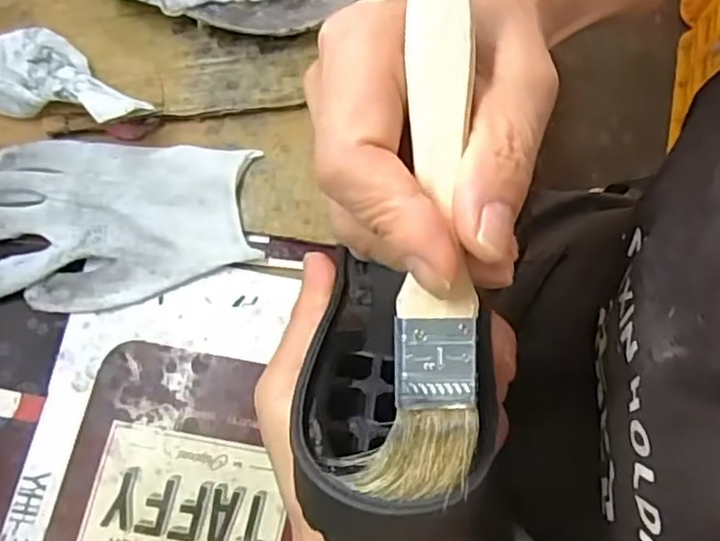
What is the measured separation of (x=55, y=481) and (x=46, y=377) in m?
0.06

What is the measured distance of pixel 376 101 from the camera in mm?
163

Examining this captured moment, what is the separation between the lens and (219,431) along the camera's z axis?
38.6cm

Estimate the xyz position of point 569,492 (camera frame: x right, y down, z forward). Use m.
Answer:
(0.116, 0.122, 0.353)

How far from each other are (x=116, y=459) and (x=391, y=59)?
0.30 meters

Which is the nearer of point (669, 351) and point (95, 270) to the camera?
point (669, 351)

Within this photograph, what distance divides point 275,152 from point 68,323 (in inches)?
6.25

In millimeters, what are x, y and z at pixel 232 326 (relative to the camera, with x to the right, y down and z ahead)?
(-74, 33, 400)

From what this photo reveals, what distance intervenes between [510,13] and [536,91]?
3.2 cm

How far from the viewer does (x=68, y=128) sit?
16.58 inches

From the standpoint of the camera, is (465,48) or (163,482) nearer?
(465,48)

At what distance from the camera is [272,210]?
0.42 meters

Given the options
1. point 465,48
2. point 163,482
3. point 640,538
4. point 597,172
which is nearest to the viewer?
point 465,48

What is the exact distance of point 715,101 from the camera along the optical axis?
25.8 cm

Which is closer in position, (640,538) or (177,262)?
(640,538)

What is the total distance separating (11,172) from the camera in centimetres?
41.2

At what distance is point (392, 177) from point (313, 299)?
0.09 metres

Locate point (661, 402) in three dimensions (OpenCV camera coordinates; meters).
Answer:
(0.097, 0.042, 0.201)

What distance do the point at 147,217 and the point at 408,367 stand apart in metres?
0.28

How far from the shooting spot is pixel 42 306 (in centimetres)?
40.0

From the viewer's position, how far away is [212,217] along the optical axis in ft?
1.34

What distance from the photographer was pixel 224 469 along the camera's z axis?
0.38m

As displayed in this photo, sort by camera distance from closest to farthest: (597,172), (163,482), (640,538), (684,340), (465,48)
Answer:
1. (465,48)
2. (684,340)
3. (640,538)
4. (163,482)
5. (597,172)
